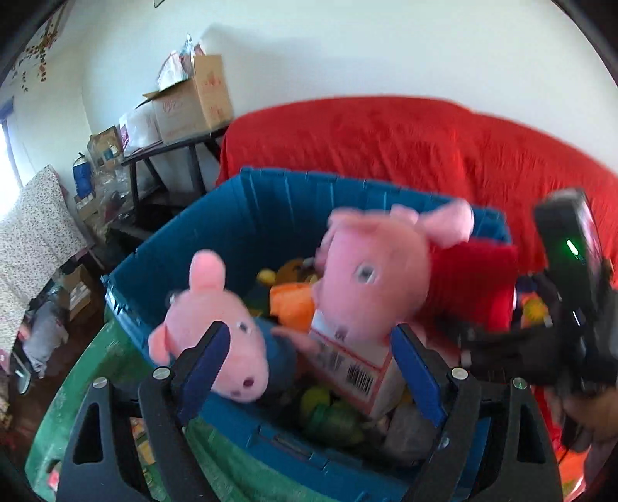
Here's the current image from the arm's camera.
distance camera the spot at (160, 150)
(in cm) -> Around 82.8 cm.
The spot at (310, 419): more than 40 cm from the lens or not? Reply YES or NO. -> NO.
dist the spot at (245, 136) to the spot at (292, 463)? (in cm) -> ~72.1 cm
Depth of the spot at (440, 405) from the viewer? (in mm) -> Roughly 63 mm.
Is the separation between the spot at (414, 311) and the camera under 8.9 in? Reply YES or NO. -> YES.
